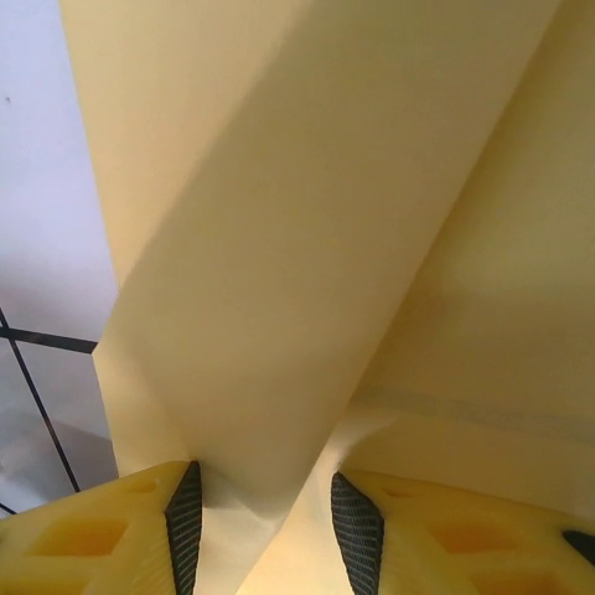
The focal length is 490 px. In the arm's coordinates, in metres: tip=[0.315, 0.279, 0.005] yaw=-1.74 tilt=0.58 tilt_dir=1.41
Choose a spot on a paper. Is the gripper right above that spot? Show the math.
Paper: at (293, 236)
Where the gripper would land: (279, 482)
Gap right in the image ≈ 0.002 m
Gap up in the image ≈ 0.049 m
Image right, in the arm's axes = (cos(yaw), sin(yaw)) = (cos(-1.74), sin(-1.74)) = (-0.168, -0.986)
Image up, in the arm's axes = (-sin(yaw), cos(yaw)) = (0.986, -0.168)
Move = gap right × image right + gap up × image up = 0.002 × (-0.168, -0.986) + 0.049 × (0.986, -0.168) = (0.048, -0.010) m
Target = tip + move = (0.315, 0.279) + (0.048, -0.010) = (0.363, 0.269) m
Distance to move = √(0.048² + (-0.010)²) = 0.049 m
Lined up (within 0.02 m)? 0.049 ≥ 0.02, so no
